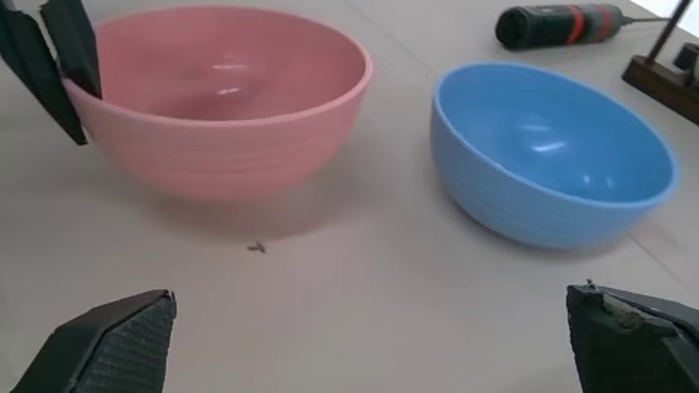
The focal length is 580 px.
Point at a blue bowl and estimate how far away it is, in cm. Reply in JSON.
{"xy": [556, 167], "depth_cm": 35.6}
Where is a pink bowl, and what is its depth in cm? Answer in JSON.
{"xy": [226, 104], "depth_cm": 33.4}
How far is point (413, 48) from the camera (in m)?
0.468
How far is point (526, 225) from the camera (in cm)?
28.5
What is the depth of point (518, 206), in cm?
27.5
